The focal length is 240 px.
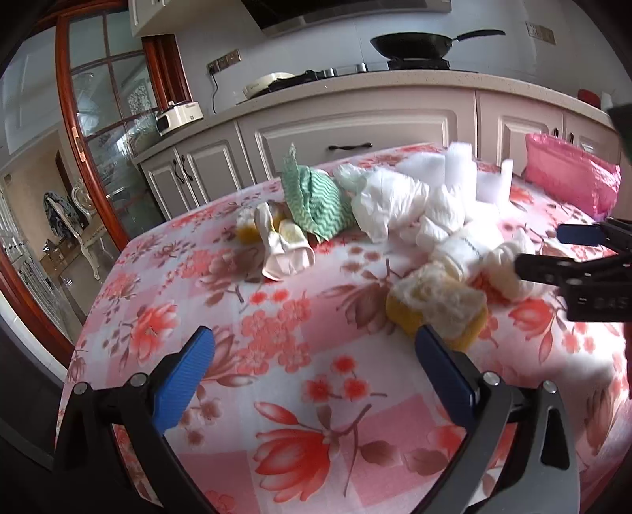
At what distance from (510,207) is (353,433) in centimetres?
32.8

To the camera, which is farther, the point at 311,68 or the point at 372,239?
the point at 311,68

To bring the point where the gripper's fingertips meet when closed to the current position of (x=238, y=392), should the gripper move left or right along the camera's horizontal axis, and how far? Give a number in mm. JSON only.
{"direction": "left", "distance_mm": 54}

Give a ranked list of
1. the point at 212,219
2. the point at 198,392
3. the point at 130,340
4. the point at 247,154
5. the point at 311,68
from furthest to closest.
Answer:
the point at 311,68 > the point at 247,154 > the point at 212,219 > the point at 130,340 > the point at 198,392

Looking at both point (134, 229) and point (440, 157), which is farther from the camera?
point (134, 229)

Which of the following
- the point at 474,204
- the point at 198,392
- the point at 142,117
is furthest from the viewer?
the point at 142,117

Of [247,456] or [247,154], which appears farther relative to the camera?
[247,154]

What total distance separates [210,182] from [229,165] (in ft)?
0.485

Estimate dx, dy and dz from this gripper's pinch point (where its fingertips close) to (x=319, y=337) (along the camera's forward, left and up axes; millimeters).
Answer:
(45, -4, -22)

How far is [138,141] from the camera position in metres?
1.120

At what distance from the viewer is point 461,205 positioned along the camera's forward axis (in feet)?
0.659

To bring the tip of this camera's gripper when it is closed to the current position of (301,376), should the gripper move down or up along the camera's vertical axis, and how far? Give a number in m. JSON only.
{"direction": "down", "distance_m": 0.044}

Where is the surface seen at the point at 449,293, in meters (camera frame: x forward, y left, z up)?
(0.142, -0.088, -0.022)

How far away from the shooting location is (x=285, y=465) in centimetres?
10.4

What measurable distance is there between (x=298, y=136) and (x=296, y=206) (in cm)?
53.2

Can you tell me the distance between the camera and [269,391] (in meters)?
0.146

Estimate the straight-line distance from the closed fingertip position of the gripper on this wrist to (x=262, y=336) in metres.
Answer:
0.073

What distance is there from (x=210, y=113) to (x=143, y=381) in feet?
5.599

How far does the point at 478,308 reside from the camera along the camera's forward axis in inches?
5.05

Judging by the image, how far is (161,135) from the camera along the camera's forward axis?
1.047 m

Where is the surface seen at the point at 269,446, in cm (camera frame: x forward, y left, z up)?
(11.5, 2.8, -11.4)

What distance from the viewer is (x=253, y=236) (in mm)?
293

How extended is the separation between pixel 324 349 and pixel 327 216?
13.7 centimetres

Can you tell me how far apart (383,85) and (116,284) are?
0.715 m

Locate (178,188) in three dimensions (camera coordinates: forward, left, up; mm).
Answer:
(1018, 664, 351)

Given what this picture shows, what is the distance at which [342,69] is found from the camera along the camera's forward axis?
0.913 meters

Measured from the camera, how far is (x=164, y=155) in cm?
91.1
